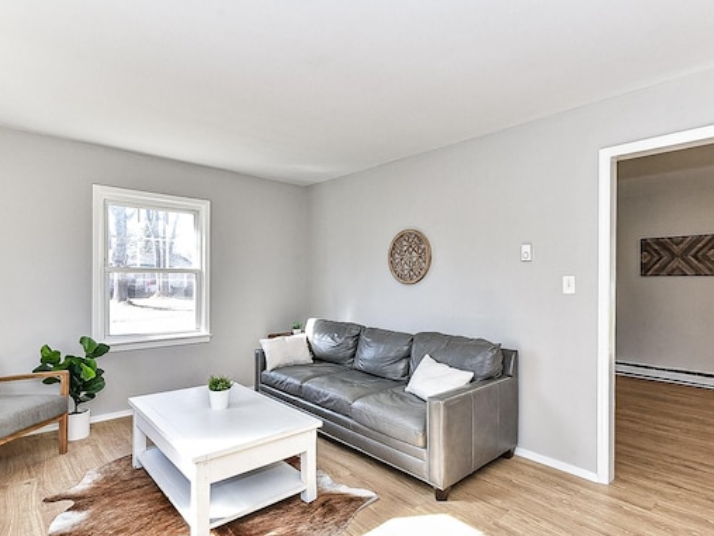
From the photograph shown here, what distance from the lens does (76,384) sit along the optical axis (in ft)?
11.4

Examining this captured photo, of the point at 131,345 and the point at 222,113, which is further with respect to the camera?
the point at 131,345

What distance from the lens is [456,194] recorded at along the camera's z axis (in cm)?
373

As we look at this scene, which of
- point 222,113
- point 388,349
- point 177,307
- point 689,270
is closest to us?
point 222,113

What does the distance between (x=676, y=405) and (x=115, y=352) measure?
5.61 m

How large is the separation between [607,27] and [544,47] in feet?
0.92

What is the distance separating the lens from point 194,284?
458cm

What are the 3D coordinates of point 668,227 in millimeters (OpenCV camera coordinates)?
(4000, -516, 5578)

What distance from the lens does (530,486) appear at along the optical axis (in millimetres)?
2717

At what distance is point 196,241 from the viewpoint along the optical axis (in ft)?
15.1

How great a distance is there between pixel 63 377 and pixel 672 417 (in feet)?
17.5

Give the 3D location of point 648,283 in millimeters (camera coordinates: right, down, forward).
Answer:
(3878, 213, 5743)

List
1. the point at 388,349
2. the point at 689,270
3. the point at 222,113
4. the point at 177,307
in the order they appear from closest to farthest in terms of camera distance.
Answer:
the point at 222,113 < the point at 388,349 < the point at 177,307 < the point at 689,270

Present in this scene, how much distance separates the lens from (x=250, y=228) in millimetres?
4959

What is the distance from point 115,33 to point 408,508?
2.90 m

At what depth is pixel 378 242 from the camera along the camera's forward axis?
176 inches

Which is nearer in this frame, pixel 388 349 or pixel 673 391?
pixel 388 349

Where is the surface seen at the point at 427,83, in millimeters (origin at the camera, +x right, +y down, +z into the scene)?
(427, -1100, 2664)

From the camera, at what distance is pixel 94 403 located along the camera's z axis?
3.91 m

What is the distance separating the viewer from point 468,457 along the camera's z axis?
2.69 metres

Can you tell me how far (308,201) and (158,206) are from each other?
5.87 feet

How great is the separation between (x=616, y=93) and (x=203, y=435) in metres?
3.19

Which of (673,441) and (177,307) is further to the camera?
(177,307)
